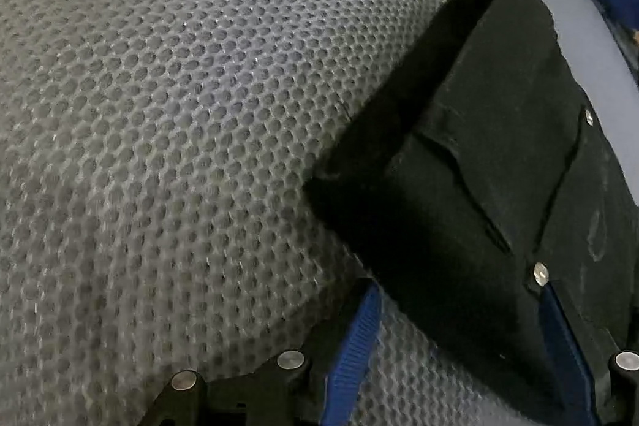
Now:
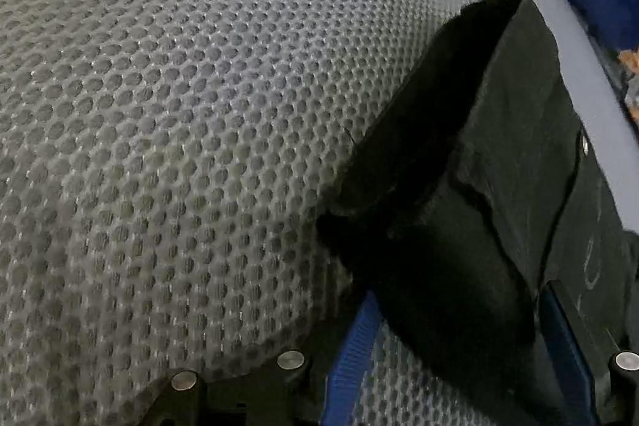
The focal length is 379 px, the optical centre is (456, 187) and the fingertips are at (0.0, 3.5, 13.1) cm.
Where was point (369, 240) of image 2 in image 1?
[346, 197]
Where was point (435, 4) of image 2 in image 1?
out of view
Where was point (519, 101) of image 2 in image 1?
[505, 69]
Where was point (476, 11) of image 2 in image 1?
out of view
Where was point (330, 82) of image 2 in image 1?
[329, 57]
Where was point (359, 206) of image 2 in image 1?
[343, 170]
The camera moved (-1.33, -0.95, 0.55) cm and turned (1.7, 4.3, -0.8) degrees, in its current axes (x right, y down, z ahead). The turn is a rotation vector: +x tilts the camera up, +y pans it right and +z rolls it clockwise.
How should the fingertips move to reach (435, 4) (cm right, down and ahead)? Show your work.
In image 1: out of view, so can't triangulate
Depth by eye ≈ 20.4 cm
Right of the camera ≈ -1.2 cm
Down from the camera ≈ -10.7 cm
From the fingertips = (right, down, depth) - fingertips = (-1.2, -10.7, 20.4) - (0.0, 3.5, 13.1) = (-1.2, -14.2, 7.3) cm
Would closing now pinch that exact spot? no
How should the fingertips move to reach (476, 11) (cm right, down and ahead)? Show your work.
In image 1: out of view, so can't triangulate
Depth by eye ≈ 17.2 cm
Right of the camera ≈ 1.0 cm
Down from the camera ≈ -8.7 cm
From the fingertips = (right, down, depth) - fingertips = (1.0, -8.7, 17.2) - (0.0, 3.5, 13.1) = (1.0, -12.2, 4.1) cm
Would closing now pinch that exact spot? no
